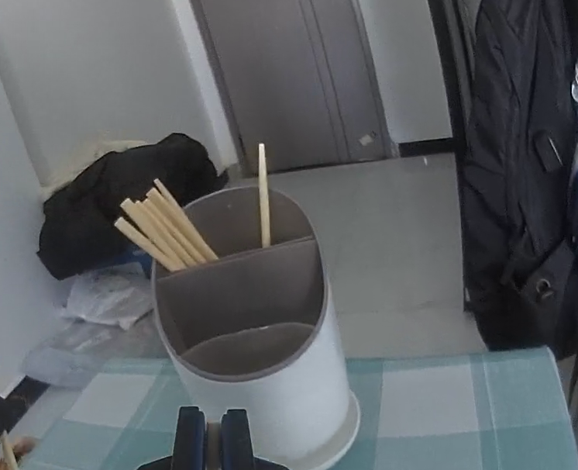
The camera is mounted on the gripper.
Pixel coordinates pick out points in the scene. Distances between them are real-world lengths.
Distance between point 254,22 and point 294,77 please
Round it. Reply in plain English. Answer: The actual distance between point 254,22 and point 294,77 is close to 0.4 m.
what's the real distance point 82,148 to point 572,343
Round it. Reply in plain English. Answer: distance from point 82,148 to point 572,343 is roughly 1.5 m
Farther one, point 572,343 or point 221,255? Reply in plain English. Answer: Between point 572,343 and point 221,255, the object deeper in the scene is point 572,343.
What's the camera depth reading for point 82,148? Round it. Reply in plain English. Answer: The camera depth at point 82,148 is 1.5 m.
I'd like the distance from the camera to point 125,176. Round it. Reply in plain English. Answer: Point 125,176 lies at roughly 1.2 m from the camera.
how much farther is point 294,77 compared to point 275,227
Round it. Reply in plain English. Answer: Point 294,77 is farther from the camera than point 275,227 by 2.2 m.
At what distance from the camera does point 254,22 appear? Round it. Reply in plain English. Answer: The photo places point 254,22 at a depth of 2.4 m.
